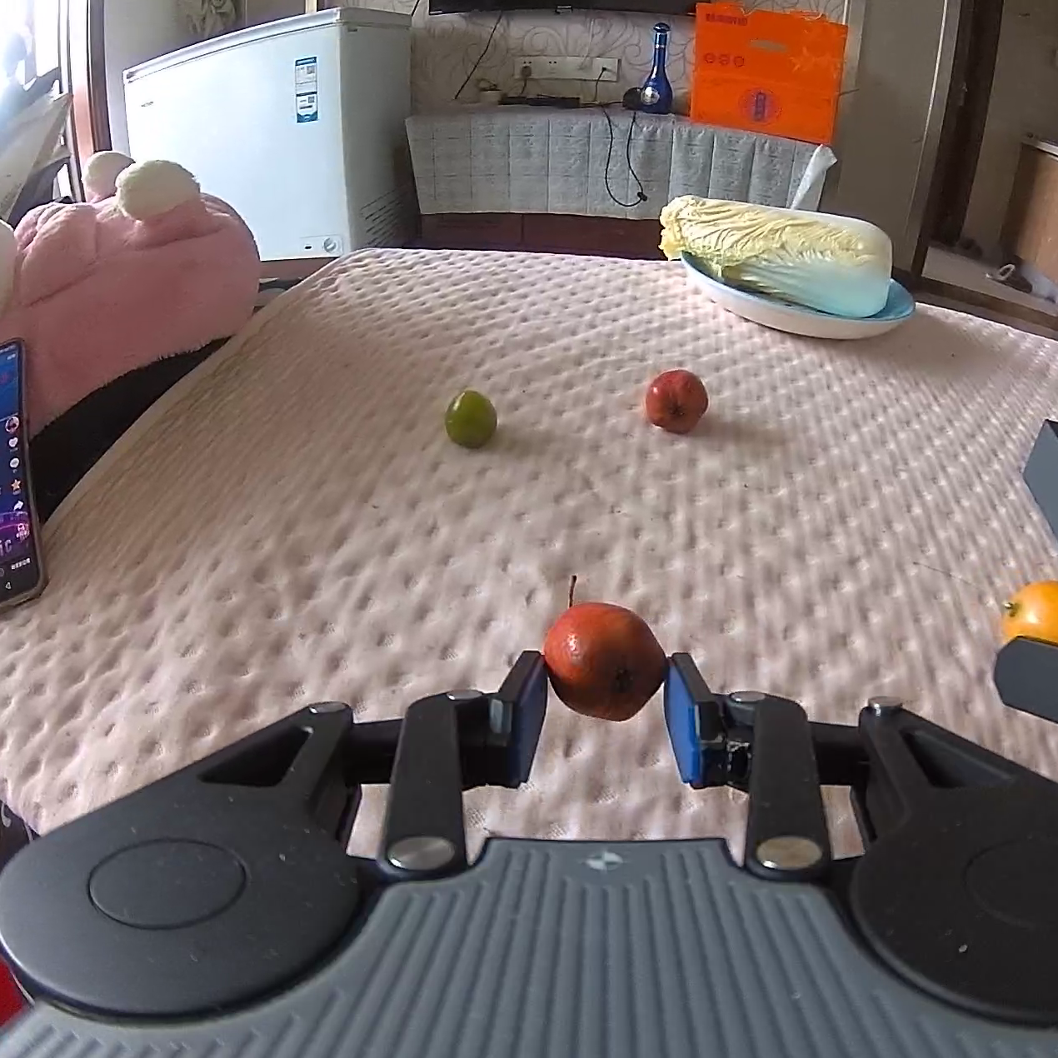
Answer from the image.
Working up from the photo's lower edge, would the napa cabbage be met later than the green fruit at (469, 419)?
Yes.
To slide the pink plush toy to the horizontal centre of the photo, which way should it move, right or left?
Right.
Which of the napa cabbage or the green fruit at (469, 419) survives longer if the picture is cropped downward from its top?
The green fruit.
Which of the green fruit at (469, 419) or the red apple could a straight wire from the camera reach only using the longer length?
The green fruit.
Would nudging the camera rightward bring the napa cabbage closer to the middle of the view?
Yes.
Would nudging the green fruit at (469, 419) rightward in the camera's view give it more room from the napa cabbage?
No.
